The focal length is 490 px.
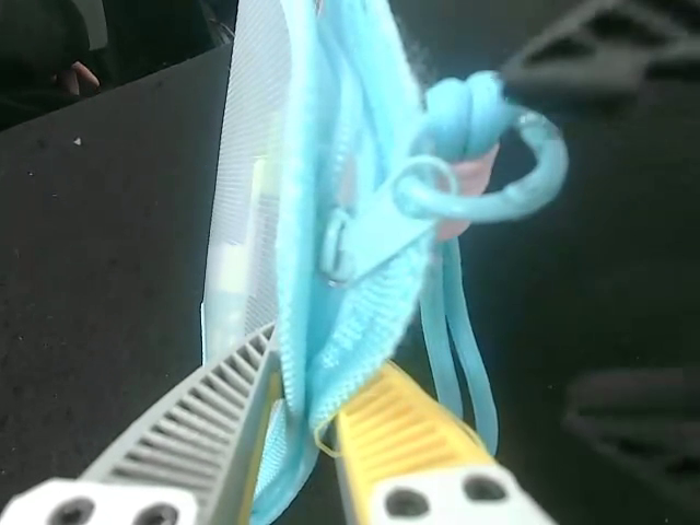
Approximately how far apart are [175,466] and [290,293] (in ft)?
0.129

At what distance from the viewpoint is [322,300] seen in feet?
0.352

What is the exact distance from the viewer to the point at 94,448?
0.884 feet

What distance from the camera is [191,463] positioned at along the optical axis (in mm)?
80

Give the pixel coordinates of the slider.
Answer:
[368, 234]

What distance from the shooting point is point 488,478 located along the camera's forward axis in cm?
7.3

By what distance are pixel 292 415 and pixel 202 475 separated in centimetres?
3.2

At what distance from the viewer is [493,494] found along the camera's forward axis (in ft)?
0.239

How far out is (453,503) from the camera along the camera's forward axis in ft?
0.223

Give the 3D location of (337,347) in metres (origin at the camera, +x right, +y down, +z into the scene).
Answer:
(-0.002, 0.017, 0.104)

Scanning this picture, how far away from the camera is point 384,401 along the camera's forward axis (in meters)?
0.095

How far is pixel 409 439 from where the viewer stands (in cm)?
8.5

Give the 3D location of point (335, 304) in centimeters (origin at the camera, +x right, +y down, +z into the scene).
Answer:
(-0.3, 0.9, 10.7)
